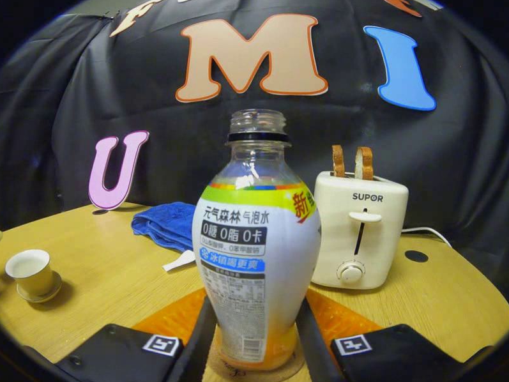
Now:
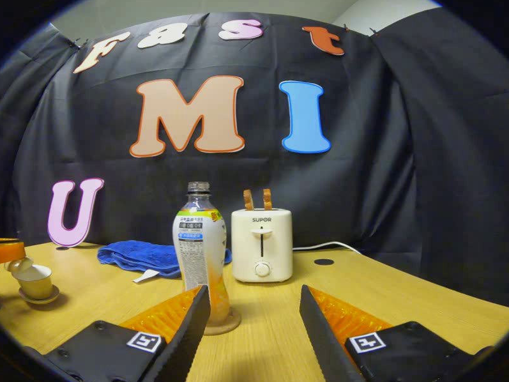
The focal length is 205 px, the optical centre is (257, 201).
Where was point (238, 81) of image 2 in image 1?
[310, 19]
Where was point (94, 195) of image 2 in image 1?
[138, 150]
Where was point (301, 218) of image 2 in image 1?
hidden
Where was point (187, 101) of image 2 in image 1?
[246, 38]
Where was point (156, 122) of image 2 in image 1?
[208, 61]
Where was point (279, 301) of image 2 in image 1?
hidden
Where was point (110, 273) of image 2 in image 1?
[141, 251]
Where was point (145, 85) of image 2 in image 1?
[191, 27]
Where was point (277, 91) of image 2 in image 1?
[362, 34]
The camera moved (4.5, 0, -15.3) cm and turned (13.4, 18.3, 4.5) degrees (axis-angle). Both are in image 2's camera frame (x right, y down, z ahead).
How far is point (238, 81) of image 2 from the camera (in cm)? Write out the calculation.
In image 1: (310, 19)
Lens distortion: too large to triangulate
Depth ≈ 63.1 cm
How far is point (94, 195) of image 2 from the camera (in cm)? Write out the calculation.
In image 1: (138, 150)
Lens distortion: too large to triangulate
Depth ≈ 63.5 cm
